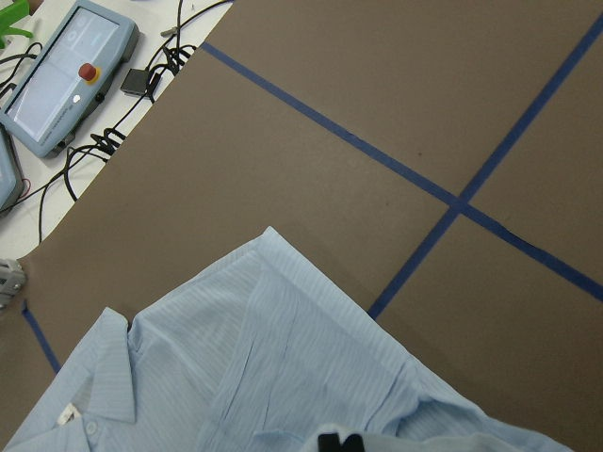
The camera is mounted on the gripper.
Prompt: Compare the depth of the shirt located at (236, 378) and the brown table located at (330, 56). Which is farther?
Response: The brown table

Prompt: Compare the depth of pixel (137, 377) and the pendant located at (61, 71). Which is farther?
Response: The pendant located at (61, 71)

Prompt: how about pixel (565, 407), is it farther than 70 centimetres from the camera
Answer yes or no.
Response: No

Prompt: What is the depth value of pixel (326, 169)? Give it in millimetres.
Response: 435 millimetres

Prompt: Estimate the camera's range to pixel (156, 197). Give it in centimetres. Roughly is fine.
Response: 52 centimetres

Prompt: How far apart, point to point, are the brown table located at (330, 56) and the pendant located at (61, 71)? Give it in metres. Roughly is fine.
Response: 0.61 metres

